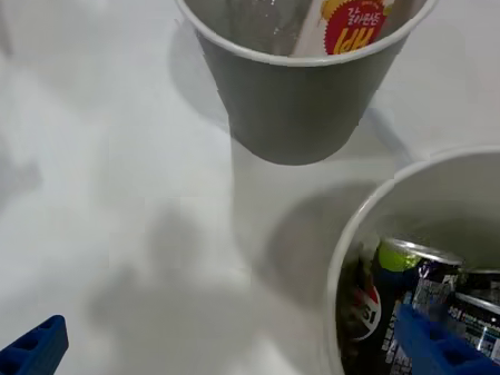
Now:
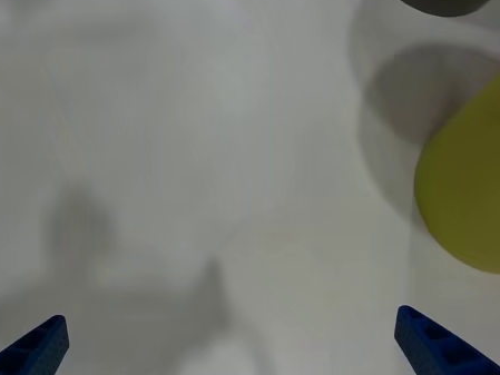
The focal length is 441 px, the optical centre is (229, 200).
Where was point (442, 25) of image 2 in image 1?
[315, 168]
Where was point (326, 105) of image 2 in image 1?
[228, 298]
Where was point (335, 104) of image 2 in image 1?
[236, 294]
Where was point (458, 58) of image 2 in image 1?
[339, 198]
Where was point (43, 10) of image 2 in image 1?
out of view
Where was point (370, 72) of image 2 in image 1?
[260, 248]
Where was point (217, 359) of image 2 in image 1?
out of view
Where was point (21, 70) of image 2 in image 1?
out of view
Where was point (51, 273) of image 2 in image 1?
out of view
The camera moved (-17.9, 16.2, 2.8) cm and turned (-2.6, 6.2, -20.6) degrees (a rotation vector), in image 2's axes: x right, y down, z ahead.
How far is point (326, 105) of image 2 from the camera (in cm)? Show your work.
In image 1: (228, 298)
Lens distortion: small
Corrected for the turn = (228, 298) rotated by (2.6, -6.2, 20.6) degrees = (150, 263)
Shift in x = 150 − 326 = -176 px
Pixels from centre = 150 − 229 = -79 px
Depth = (focal length × move right − pixels from centre × move ahead) / shift = (441 × (-17.9) − (-79) × 2.8) / (-176) = (-7893.9 − (-221.2)) / (-176) = -7672.7 / (-176) = 43.6 cm
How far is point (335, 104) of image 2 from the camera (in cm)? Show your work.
In image 1: (236, 294)
Lens distortion: small
Corrected for the turn = (236, 294) rotated by (2.6, -6.2, 20.6) degrees = (159, 262)
Shift in x = 159 − 335 = -176 px
Pixels from centre = 159 − 229 = -70 px
Depth = (focal length × move right − pixels from centre × move ahead) / shift = (441 × (-17.9) − (-70) × 2.8) / (-176) = (-7893.9 − (-196)) / (-176) = -7697.9 / (-176) = 43.7 cm
